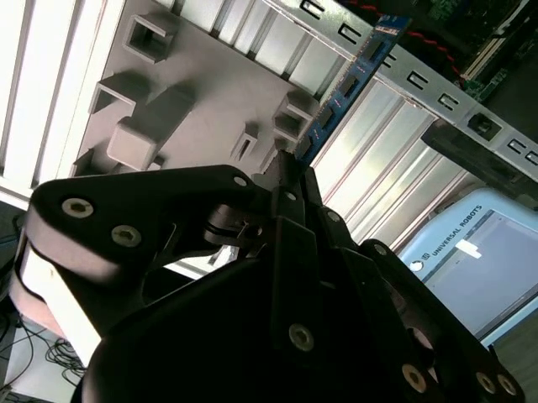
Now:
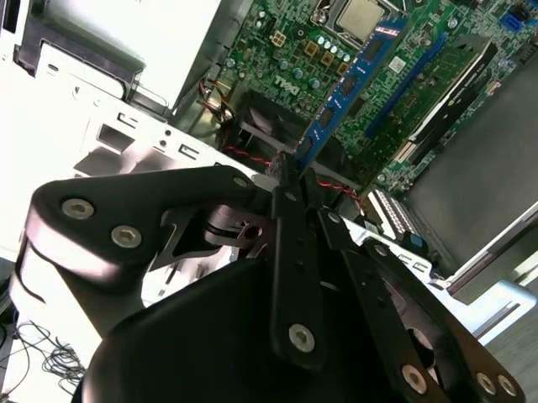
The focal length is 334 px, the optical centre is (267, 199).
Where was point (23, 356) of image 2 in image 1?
[27, 345]
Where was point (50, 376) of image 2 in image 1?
[54, 366]
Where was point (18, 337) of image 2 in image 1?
[22, 325]
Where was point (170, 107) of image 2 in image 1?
out of view
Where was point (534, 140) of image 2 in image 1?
out of view
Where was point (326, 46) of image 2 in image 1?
out of view
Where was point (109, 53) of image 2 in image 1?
out of view
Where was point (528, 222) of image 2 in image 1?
out of view
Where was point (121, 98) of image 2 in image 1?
out of view
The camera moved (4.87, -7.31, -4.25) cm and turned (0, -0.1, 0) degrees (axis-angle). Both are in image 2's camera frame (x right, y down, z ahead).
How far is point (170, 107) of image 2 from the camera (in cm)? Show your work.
In image 1: out of view, so can't triangulate
Depth ≈ 19.6 cm
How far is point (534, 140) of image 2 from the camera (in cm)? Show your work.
In image 1: out of view, so can't triangulate
Depth ≈ 26.3 cm
